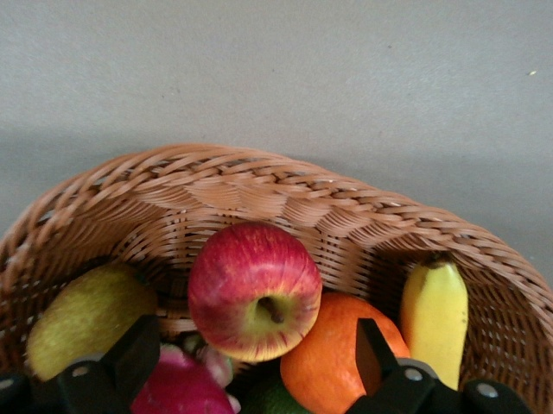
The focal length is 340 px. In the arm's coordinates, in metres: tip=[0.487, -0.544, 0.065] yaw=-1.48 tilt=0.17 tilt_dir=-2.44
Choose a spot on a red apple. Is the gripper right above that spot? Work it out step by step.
Red apple: at (255, 290)
Going straight down, the gripper lands at: (258, 335)
Offset right in the picture ≈ -0.001 m
Offset up in the picture ≈ 0.026 m
Picture right, in the arm's axes = (cos(yaw), sin(yaw)) = (cos(-1.48), sin(-1.48)) = (0.091, -0.996)
Picture up, in the arm's axes = (-sin(yaw), cos(yaw)) = (0.996, 0.091)
Move = offset right × picture right + offset up × picture up = -0.001 × (0.091, -0.996) + 0.026 × (0.996, 0.091) = (0.026, 0.003) m
New position = tip + move = (0.487, -0.544) + (0.026, 0.003) = (0.513, -0.541) m
Distance to move = √(0.026² + 0.003²) = 0.026 m
Lined up (within 0.02 m)? 0.026 ≥ 0.02, so no
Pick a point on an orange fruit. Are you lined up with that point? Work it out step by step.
Orange fruit: at (333, 362)
Going straight down, the gripper lands at: (258, 335)
Offset right in the picture ≈ 0.039 m
Offset up in the picture ≈ -0.020 m
Picture right, in the arm's axes = (cos(yaw), sin(yaw)) = (cos(-1.48), sin(-1.48)) = (0.091, -0.996)
Picture up, in the arm's axes = (-sin(yaw), cos(yaw)) = (0.996, 0.091)
Move = offset right × picture right + offset up × picture up = 0.039 × (0.091, -0.996) + (-0.020) × (0.996, 0.091) = (-0.016, -0.041) m
New position = tip + move = (0.487, -0.544) + (-0.016, -0.041) = (0.471, -0.585) m
Distance to move = √((-0.016)² + (-0.041)²) = 0.044 m
Lined up (within 0.02 m)? 0.044 ≥ 0.02, so no
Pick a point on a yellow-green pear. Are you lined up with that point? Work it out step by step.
Yellow-green pear: at (86, 315)
Going straight down, the gripper lands at: (258, 335)
Offset right in the picture ≈ -0.082 m
Offset up in the picture ≈ 0.014 m
Picture right, in the arm's axes = (cos(yaw), sin(yaw)) = (cos(-1.48), sin(-1.48)) = (0.091, -0.996)
Picture up, in the arm's axes = (-sin(yaw), cos(yaw)) = (0.996, 0.091)
Move = offset right × picture right + offset up × picture up = -0.082 × (0.091, -0.996) + 0.014 × (0.996, 0.091) = (0.006, 0.083) m
New position = tip + move = (0.487, -0.544) + (0.006, 0.083) = (0.493, -0.461) m
Distance to move = √(0.006² + 0.083²) = 0.083 m
Lined up (within 0.02 m)? 0.083 ≥ 0.02, so no
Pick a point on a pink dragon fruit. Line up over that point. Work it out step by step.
Pink dragon fruit: at (177, 387)
Going straight down, the gripper lands at: (258, 335)
Offset right in the picture ≈ -0.042 m
Offset up in the picture ≈ -0.026 m
Picture right, in the arm's axes = (cos(yaw), sin(yaw)) = (cos(-1.48), sin(-1.48)) = (0.091, -0.996)
Picture up, in the arm's axes = (-sin(yaw), cos(yaw)) = (0.996, 0.091)
Move = offset right × picture right + offset up × picture up = -0.042 × (0.091, -0.996) + (-0.026) × (0.996, 0.091) = (-0.030, 0.039) m
New position = tip + move = (0.487, -0.544) + (-0.030, 0.039) = (0.457, -0.505) m
Distance to move = √((-0.030)² + 0.039²) = 0.049 m
Lined up already (within 0.02 m)? 0.049 ≥ 0.02, so no
